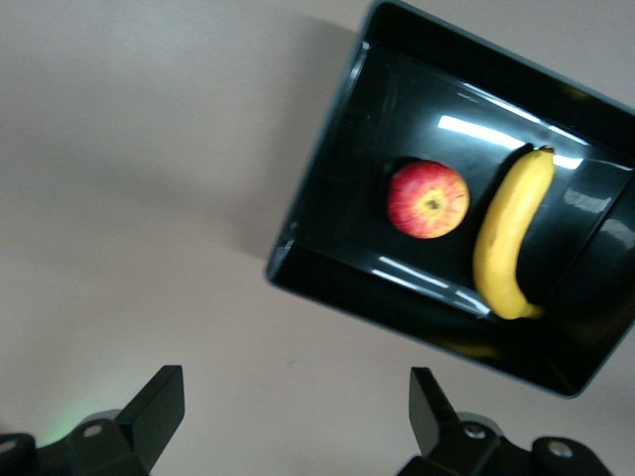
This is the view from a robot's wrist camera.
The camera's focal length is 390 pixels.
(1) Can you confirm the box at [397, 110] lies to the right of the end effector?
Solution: yes
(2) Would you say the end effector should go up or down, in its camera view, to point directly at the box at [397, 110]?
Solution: Direction: up.
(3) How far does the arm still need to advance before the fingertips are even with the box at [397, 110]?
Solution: Approximately 23.4 centimetres.
